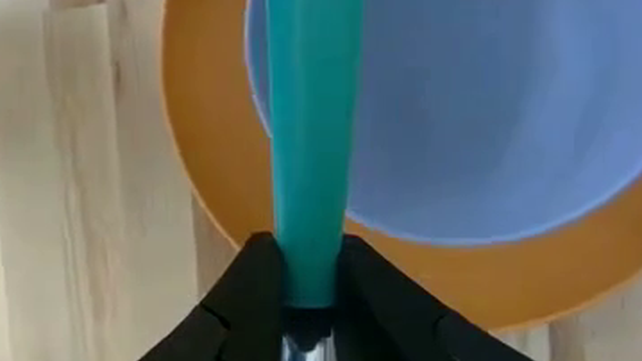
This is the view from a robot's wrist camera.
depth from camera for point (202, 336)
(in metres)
0.066

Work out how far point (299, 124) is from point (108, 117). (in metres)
0.264

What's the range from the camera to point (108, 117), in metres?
0.320

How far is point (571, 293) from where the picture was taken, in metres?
0.253

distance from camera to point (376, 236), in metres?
0.283

